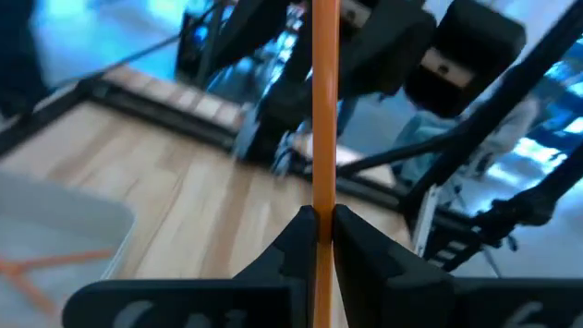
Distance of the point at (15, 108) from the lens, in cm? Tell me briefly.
The z-distance from the camera to the point at (15, 108) is 46.1 cm.
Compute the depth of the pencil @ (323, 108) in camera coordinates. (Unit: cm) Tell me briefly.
Seen from the camera, the pencil @ (323, 108) lies at a depth of 9.4 cm.
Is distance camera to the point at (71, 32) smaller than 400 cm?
yes
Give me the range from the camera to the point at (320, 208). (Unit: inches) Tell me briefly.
The estimated depth of the point at (320, 208) from the camera is 4.0 in.
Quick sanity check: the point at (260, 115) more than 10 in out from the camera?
yes
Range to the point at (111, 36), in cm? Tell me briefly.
In this image, the depth of the point at (111, 36) is roughly 249.2 cm.
